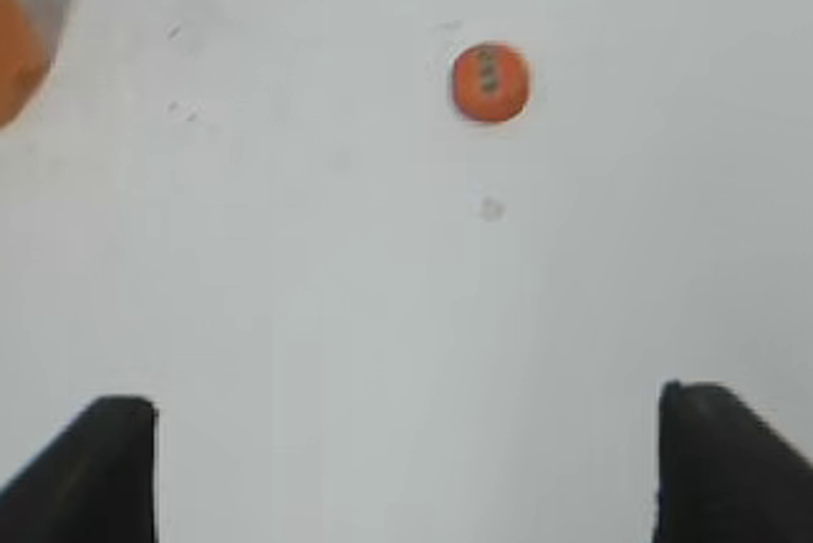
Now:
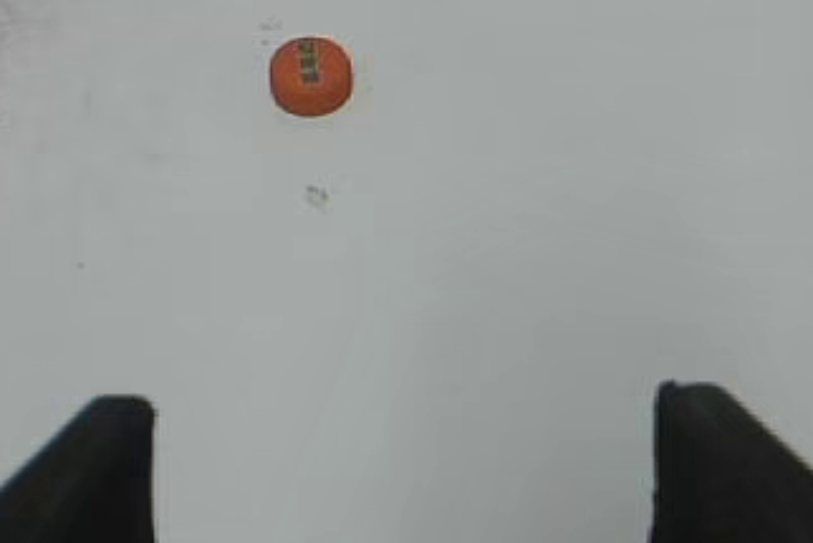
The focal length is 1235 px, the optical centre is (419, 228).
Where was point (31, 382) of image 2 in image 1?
[233, 382]
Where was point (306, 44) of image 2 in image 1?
[487, 51]
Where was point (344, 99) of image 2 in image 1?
[520, 107]
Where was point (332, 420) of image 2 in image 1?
[505, 432]
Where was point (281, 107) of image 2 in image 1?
[459, 114]
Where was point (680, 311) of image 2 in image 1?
out of view
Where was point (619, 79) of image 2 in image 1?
[795, 92]
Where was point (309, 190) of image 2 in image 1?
[485, 201]
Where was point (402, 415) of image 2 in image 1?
[571, 431]
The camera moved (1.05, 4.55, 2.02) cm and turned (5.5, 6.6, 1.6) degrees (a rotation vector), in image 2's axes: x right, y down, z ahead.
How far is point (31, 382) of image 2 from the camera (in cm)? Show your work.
Match in image 1: (233, 382)
Lens distortion: small
Without the rotation = (233, 382) rotated by (-5.5, -6.6, -1.6) degrees = (86, 517)
Parallax in y = 517 - 382 = 135 px
Pixels from centre = 517 - 228 = 289 px
Depth = (focal length · move down - pixels from centre · move ahead) / parallax = (1235 · 4.55 - 289 · 2.02) / 135 = (5619.25 - 583.78) / 135 = 5035.47 / 135 = 37.3 cm
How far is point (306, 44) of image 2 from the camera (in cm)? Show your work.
Match in image 1: (487, 51)
Lens distortion: small
Without the rotation = (487, 51) rotated by (-5.5, -6.6, -1.6) degrees = (341, 171)
Parallax in y = 171 - 44 = 127 px
Pixels from centre = 171 - 228 = -57 px
Depth = (focal length · move down - pixels from centre · move ahead) / parallax = (1235 · 4.55 - (-57) · 2.02) / 127 = (5619.25 - (-115.14)) / 127 = 5734.39 / 127 = 45.2 cm
